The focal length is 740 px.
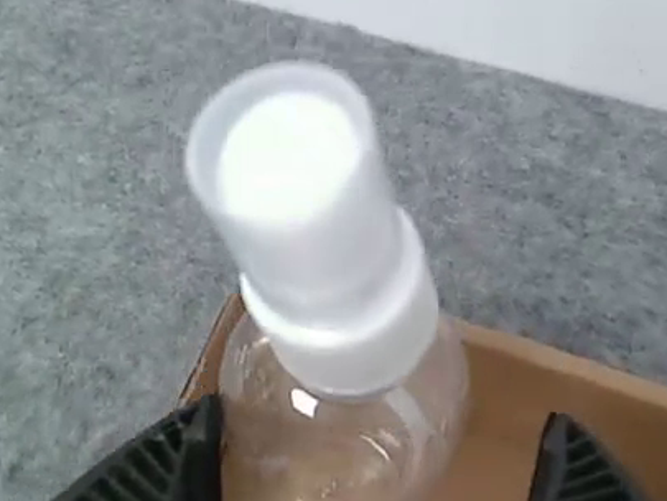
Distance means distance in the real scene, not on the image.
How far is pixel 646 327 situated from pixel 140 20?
0.214m

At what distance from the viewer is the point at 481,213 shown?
24.6cm

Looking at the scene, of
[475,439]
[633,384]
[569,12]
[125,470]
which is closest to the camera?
[125,470]

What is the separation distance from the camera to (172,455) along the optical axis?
0.110 m

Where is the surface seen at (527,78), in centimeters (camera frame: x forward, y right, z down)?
(27.7, 7.0, -6.2)

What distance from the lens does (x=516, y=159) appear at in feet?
0.843

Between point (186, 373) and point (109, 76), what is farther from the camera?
point (109, 76)

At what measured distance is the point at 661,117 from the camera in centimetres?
26.5

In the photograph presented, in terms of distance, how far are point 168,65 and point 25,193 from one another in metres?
0.073

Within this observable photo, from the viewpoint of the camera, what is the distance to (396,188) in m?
0.251

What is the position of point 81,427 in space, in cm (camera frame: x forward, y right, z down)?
(20.8, -7.2, 5.1)

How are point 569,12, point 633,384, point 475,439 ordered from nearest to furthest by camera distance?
point 633,384, point 475,439, point 569,12

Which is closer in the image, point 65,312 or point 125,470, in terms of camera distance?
point 125,470

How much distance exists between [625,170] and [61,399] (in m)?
0.194

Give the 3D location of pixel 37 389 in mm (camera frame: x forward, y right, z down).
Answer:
(214, -87, 41)

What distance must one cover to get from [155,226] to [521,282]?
11.9 centimetres

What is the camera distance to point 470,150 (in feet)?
0.850

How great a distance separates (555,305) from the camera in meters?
0.228

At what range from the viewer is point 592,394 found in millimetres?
165

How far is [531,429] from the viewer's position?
189mm

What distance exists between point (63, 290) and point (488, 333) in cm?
13.6

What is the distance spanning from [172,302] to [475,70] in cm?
14.0

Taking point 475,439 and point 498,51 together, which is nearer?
point 475,439
